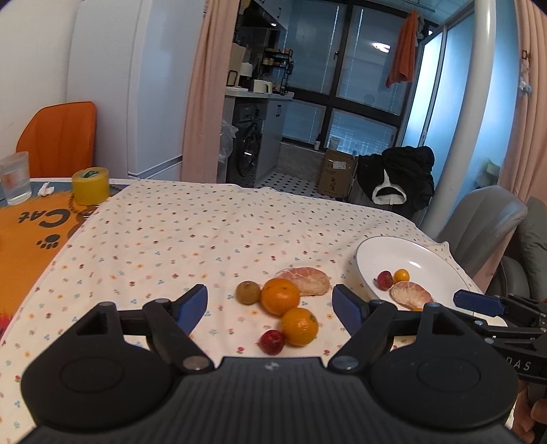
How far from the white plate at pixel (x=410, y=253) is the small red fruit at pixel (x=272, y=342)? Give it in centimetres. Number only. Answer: 29.8
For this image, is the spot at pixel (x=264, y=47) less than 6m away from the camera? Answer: Yep.
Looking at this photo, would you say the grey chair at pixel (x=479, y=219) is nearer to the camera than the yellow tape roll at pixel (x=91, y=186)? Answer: Nope.
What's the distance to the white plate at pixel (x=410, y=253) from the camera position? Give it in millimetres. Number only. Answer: 389
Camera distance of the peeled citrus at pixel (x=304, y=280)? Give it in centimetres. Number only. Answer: 30.9
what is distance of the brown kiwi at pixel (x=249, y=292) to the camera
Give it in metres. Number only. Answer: 0.270
